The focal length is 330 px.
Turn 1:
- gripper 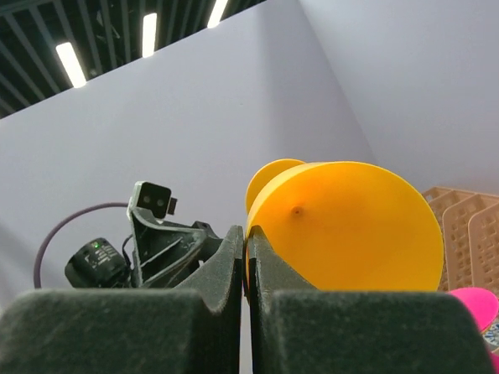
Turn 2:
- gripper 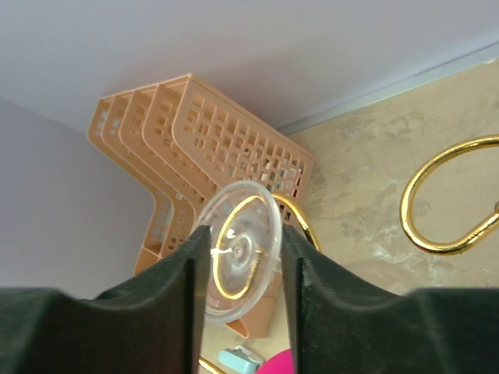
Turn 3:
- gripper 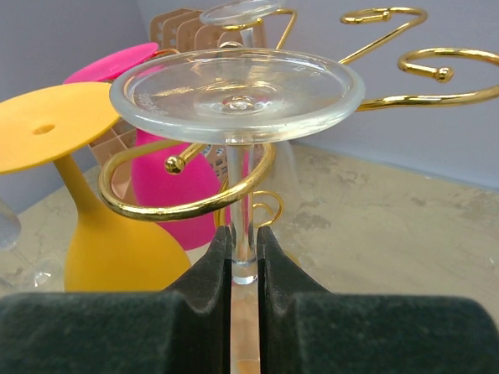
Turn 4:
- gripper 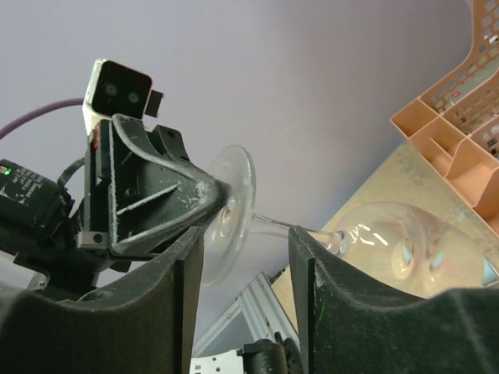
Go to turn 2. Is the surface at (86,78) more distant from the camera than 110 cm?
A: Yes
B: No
B
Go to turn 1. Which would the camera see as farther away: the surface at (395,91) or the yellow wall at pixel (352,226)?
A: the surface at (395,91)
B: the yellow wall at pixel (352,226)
A
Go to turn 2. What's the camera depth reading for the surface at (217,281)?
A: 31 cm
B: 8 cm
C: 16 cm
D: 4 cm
C
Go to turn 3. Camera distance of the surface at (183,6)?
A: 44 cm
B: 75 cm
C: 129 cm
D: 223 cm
B
